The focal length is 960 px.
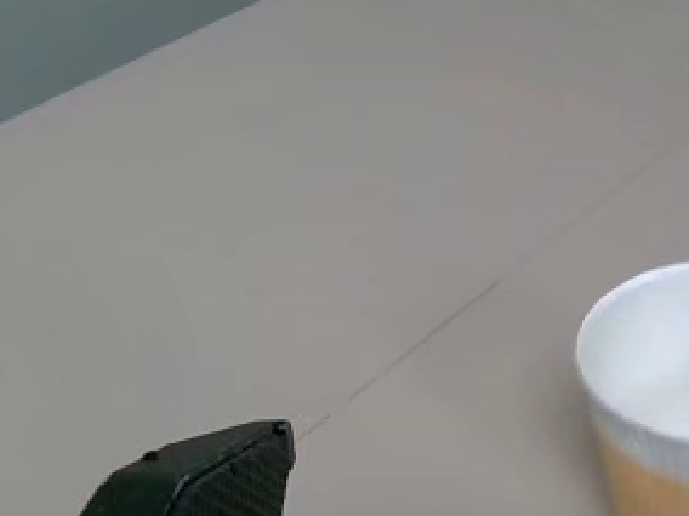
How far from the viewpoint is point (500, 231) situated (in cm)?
42.9

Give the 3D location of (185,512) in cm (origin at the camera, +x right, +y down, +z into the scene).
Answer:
(-1.2, 2.0, 7.5)

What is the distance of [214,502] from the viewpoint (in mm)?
81

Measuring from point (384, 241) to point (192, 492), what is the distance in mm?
367

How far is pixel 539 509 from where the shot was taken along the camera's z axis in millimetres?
301

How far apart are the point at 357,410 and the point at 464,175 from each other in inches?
6.22

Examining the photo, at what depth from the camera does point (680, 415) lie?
0.260 m

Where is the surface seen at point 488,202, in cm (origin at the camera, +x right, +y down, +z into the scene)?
(6.7, -2.6, 44.8)

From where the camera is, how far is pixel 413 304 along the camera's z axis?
0.402m

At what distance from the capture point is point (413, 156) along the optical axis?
498 millimetres

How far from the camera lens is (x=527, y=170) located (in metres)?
0.462

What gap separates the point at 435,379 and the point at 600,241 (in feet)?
0.333

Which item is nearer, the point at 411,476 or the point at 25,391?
the point at 411,476

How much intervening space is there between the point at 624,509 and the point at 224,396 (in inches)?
7.50

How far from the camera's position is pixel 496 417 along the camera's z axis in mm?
340

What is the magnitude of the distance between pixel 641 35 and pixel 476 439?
1.048ft

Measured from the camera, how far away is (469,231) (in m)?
0.434

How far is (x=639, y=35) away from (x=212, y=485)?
529mm

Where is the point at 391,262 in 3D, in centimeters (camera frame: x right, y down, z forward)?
(2.1, 0.2, 42.7)
